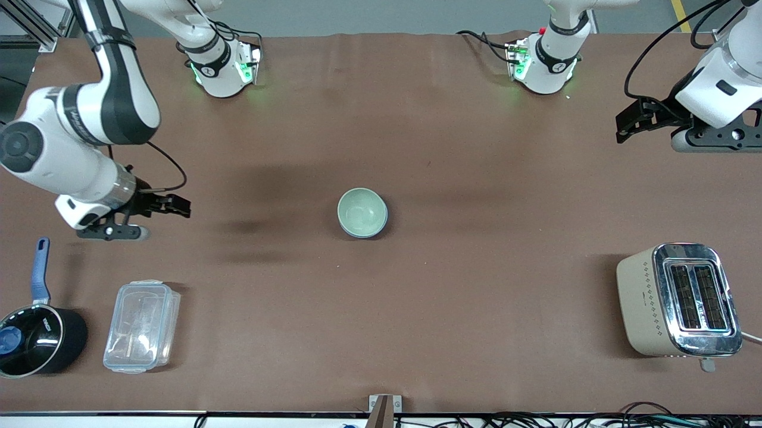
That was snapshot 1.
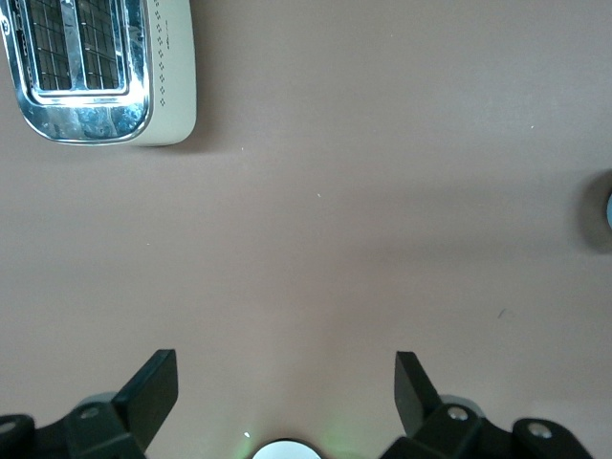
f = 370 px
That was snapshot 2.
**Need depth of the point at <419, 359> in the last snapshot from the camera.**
It's about 655 mm away.

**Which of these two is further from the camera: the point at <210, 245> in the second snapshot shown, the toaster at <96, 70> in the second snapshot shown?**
The point at <210, 245> in the second snapshot shown is further away.

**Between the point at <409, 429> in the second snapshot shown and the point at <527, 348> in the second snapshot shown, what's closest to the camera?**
The point at <409, 429> in the second snapshot shown is nearer.

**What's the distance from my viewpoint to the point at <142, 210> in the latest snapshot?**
Estimated at 608 mm.

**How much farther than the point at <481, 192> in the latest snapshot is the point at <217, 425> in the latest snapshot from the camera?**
107 mm more distance.

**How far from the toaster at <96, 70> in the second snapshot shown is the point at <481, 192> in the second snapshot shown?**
Straight line: 559 mm.

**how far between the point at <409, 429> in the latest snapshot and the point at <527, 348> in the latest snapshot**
639 mm or so.

